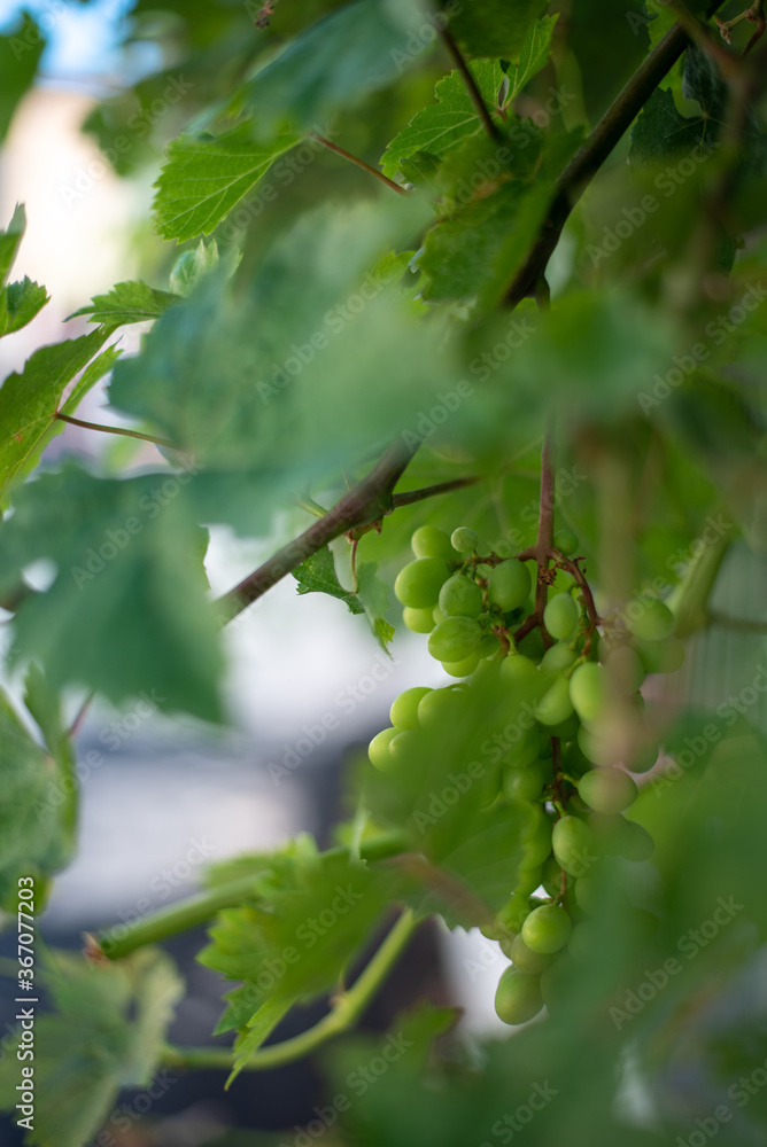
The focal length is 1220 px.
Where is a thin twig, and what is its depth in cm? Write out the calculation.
Location: (327, 527)
Edges: (222, 614), (419, 444)
Span in the image = sqrt((419 - 222)^2 + (614 - 444)^2) = 260 px
Physical span ≈ 8.3 cm
Distance from the camera = focal length * physical span / span in the image = 1220 * 8.3 / 260 = 38.9 cm
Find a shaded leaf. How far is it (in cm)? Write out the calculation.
Location: (209, 180)
Edges: (155, 219), (293, 134)
Span in the image = sqrt((293 - 155)^2 + (219 - 134)^2) = 162 px
Physical span ≈ 6.4 cm
Distance from the camera = focal length * physical span / span in the image = 1220 * 6.4 / 162 = 48.2 cm
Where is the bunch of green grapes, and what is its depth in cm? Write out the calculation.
Location: (544, 730)
Edges: (472, 530), (548, 1001)
Span in the image = sqrt((548 - 472)^2 + (1001 - 530)^2) = 477 px
Physical span ≈ 16.5 cm
Distance from the camera = focal length * physical span / span in the image = 1220 * 16.5 / 477 = 42.2 cm
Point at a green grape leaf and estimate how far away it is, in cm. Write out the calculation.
Location: (292, 354)
Edges: (168, 437), (426, 213)
Span in the image = sqrt((426 - 168)^2 + (437 - 213)^2) = 342 px
Physical span ≈ 9.0 cm
Distance from the camera = focal length * physical span / span in the image = 1220 * 9.0 / 342 = 32.1 cm
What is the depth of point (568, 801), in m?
0.432
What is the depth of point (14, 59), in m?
0.602
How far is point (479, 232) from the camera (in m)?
0.396
